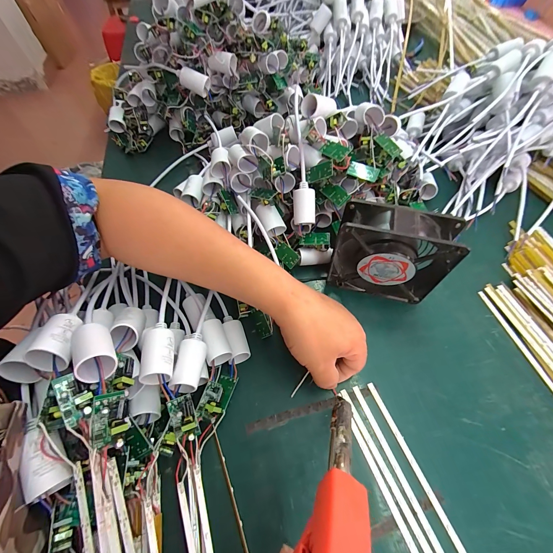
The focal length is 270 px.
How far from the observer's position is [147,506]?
22.6 cm

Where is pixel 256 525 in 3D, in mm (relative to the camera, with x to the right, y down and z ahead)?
(-17, 217, 236)

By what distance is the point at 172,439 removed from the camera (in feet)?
0.788

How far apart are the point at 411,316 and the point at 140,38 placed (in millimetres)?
645

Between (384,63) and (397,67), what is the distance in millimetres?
74

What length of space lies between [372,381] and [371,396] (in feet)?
0.050

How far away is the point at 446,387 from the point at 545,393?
0.105 m

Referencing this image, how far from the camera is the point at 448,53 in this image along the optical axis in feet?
2.091

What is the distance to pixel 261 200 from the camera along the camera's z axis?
361 mm

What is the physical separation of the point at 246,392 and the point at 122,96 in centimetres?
58.8

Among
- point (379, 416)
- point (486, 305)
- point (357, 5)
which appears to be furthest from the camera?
point (357, 5)

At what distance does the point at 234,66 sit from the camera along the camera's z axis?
46.9 cm

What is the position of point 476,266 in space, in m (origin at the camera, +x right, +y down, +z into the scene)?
(0.277, -0.014, 0.375)

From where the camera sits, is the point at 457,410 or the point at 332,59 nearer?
the point at 457,410

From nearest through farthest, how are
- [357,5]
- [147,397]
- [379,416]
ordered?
[147,397] → [379,416] → [357,5]

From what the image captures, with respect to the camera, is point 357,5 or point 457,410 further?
point 357,5

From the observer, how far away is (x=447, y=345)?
1.046ft

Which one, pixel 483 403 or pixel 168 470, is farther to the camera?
pixel 483 403

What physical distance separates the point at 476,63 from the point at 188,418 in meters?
0.705

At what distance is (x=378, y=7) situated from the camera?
1.982ft

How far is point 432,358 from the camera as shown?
0.311 m

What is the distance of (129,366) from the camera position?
0.760 ft

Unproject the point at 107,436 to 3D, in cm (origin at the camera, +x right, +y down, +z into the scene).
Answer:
(-12.5, 11.9, 20.0)
